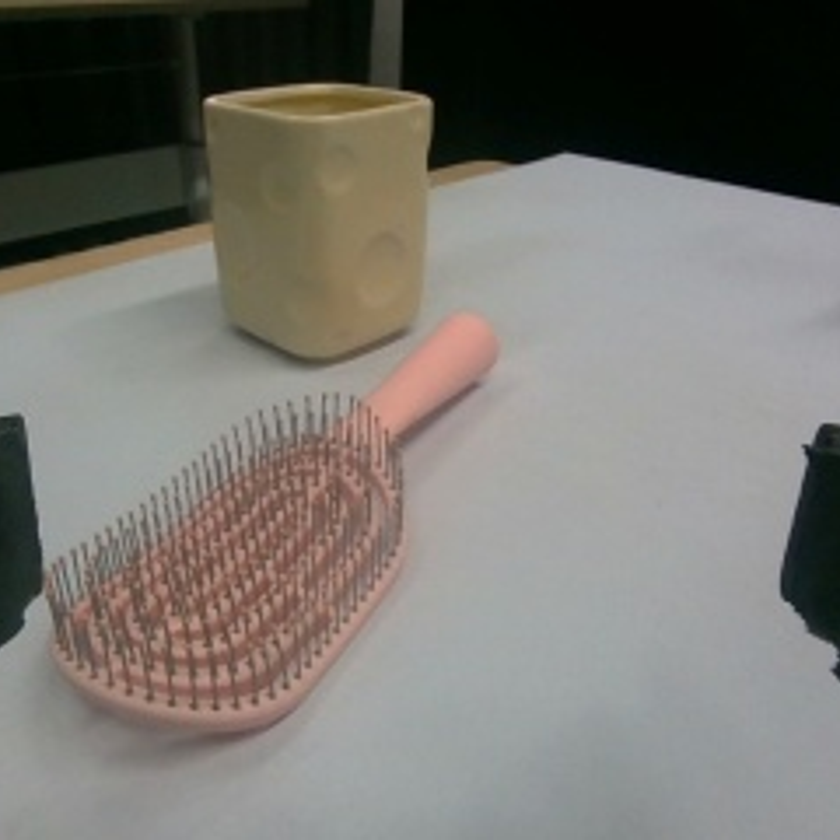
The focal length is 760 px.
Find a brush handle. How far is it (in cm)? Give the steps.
Location: (446, 365)
Edge pixels: (413, 352), (455, 394)
Span in the image = √((455 - 413)² + (394 - 352)²) = 59 px
Real span ≈ 2.4 cm
Depth = focal length × real span / span in the image = 760 × 2.4 / 59 = 30.9 cm
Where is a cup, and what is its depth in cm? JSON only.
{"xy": [316, 148], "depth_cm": 30.0}
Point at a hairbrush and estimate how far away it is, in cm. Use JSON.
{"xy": [211, 600], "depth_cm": 20.9}
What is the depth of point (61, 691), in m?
0.198
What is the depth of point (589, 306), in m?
0.415
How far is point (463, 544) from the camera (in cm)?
24.7
